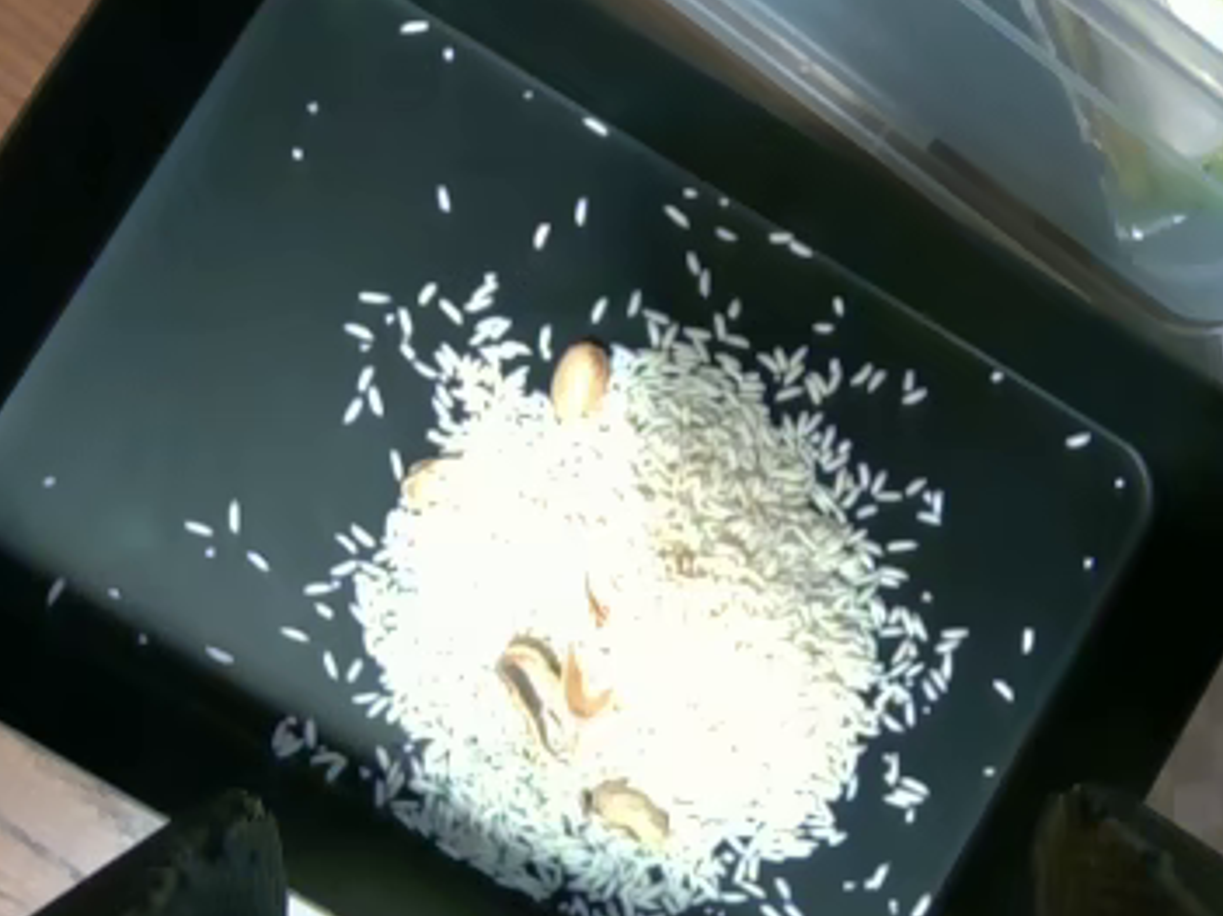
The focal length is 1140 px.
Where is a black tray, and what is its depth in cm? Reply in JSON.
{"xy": [99, 388], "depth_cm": 26.1}
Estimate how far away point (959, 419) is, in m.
0.275
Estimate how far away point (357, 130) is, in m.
0.267
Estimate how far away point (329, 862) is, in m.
0.242
